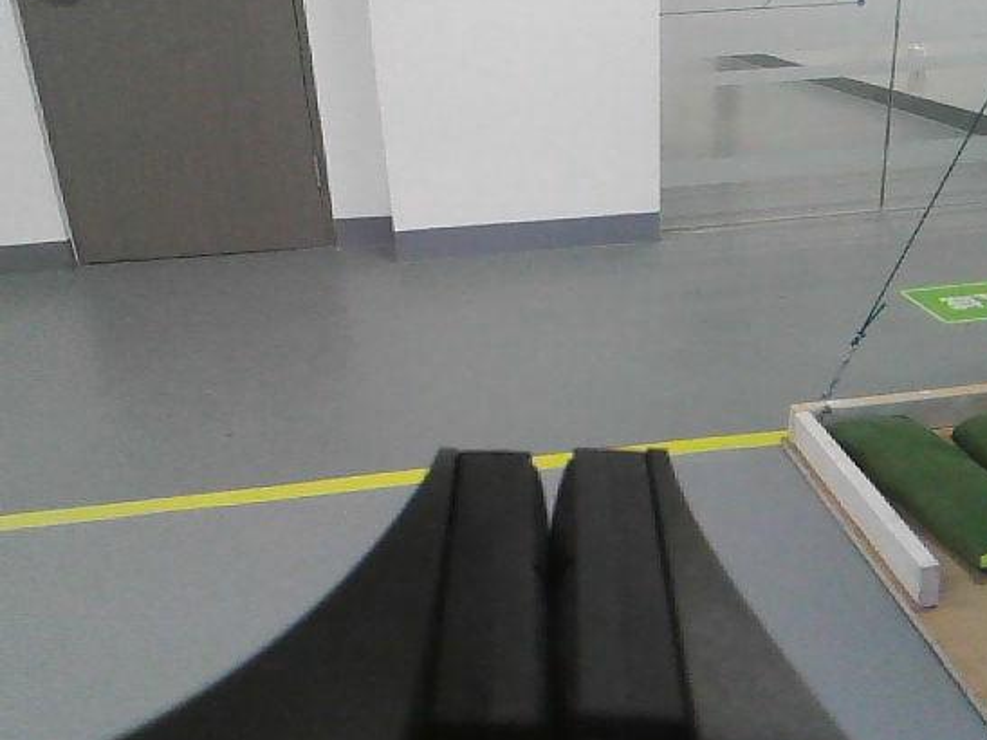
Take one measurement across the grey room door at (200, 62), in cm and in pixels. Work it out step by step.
True size: about 90.3 cm
Edges: (36, 85), (308, 48)
Size in the image = sqrt((308 - 36)^2 + (85 - 48)^2) = 275 px
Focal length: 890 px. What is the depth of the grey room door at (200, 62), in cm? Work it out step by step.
Depth = focal length * true size / size in the image = 890 * 90.3 / 275 = 292.2 cm
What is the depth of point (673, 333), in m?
2.436
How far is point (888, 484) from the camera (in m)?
1.611
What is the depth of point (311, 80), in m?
3.141
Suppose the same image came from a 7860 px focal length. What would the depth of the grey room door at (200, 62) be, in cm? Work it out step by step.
Depth = focal length * true size / size in the image = 7860 * 90.3 / 275 = 2580.9 cm
